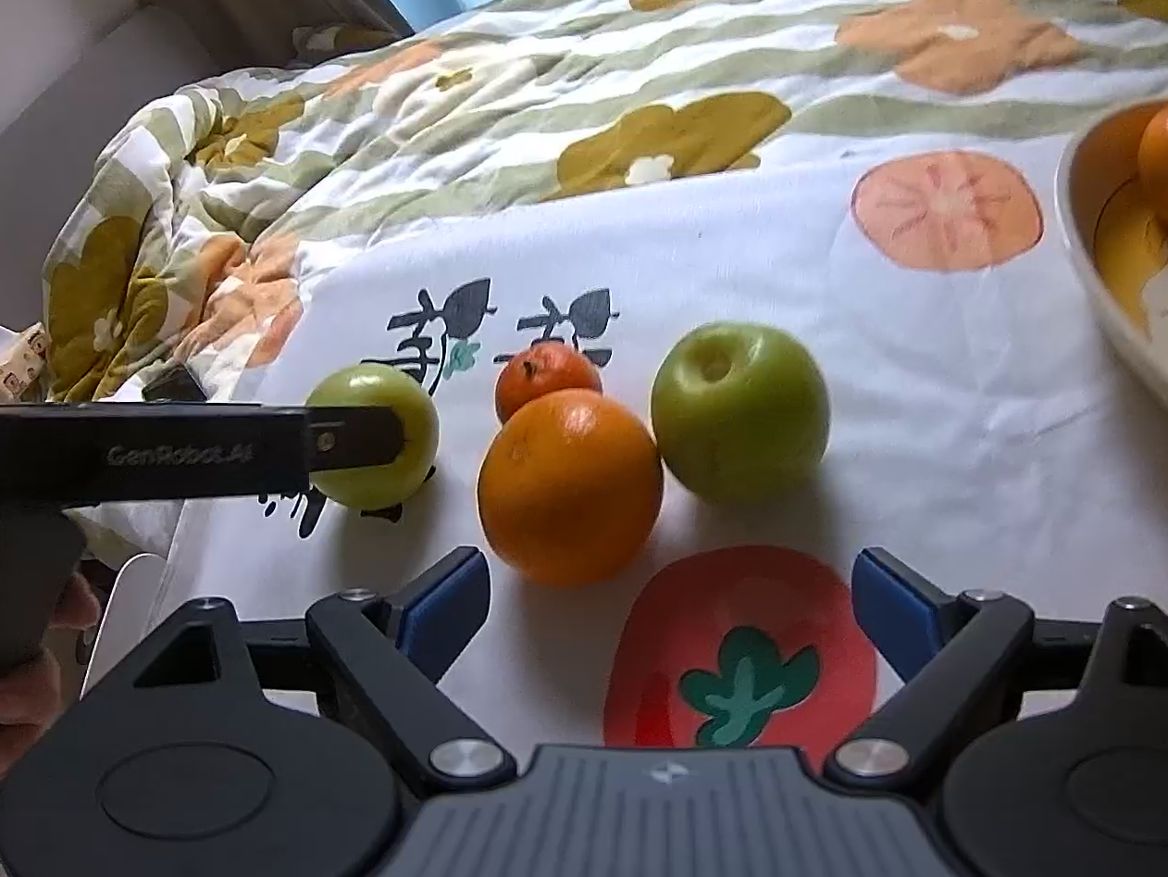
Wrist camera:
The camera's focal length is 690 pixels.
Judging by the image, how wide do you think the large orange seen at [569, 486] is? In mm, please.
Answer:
About 54 millimeters.
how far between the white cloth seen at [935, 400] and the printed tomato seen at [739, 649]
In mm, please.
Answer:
My estimate is 102 millimeters.
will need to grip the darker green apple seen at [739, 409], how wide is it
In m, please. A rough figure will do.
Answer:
Around 0.05 meters across.
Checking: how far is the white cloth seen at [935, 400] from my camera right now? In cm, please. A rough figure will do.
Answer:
Around 22 centimeters.
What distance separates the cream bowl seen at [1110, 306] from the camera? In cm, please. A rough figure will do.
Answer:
It's 18 centimeters away.
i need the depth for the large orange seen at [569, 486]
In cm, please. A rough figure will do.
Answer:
Around 19 centimeters.
